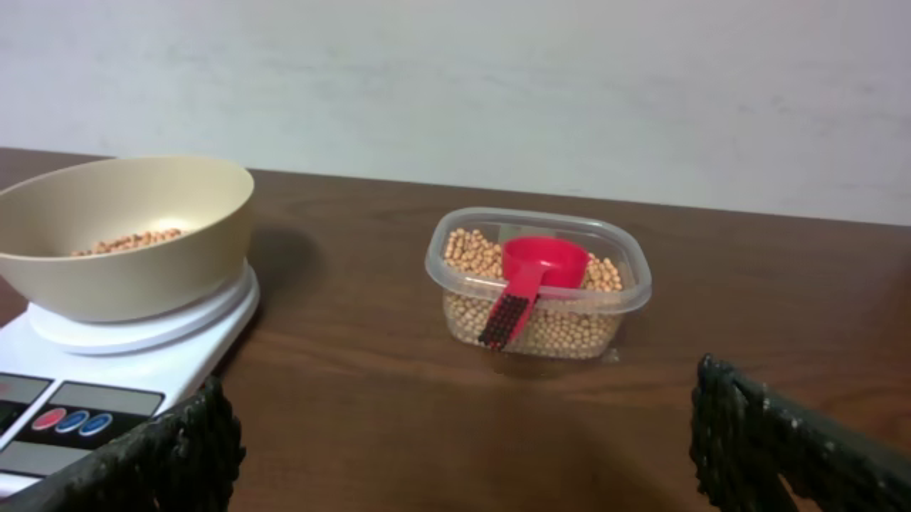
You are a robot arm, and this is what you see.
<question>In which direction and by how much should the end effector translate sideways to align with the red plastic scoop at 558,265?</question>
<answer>Should be 8.1 centimeters to the right.</answer>
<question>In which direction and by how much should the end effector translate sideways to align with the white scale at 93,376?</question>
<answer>Should be 22.3 centimeters to the left.</answer>
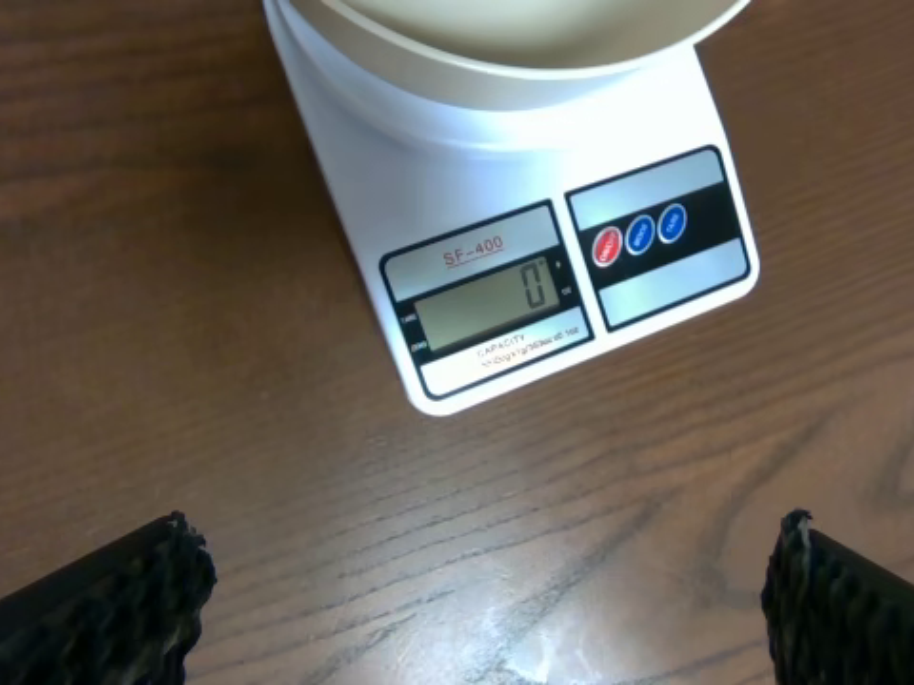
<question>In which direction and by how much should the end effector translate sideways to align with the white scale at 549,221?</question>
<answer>Should be 2.1 centimeters to the right.</answer>
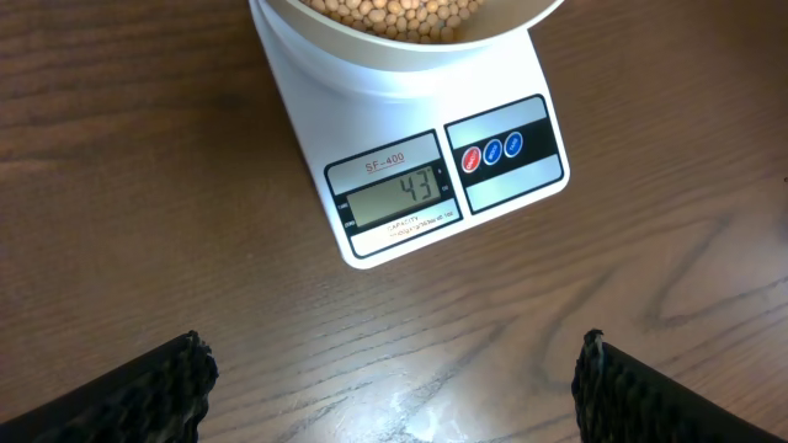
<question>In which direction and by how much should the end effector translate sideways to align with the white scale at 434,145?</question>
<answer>Should be 2.1 centimeters to the right.</answer>
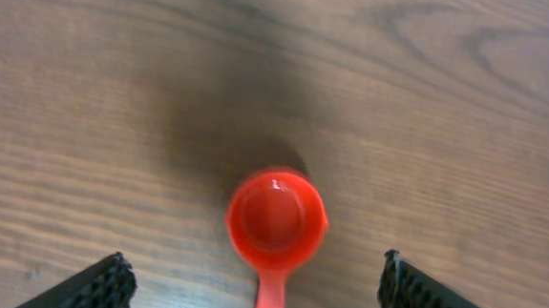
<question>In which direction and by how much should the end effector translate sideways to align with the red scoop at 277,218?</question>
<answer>Should be 1.3 centimeters to the right.</answer>
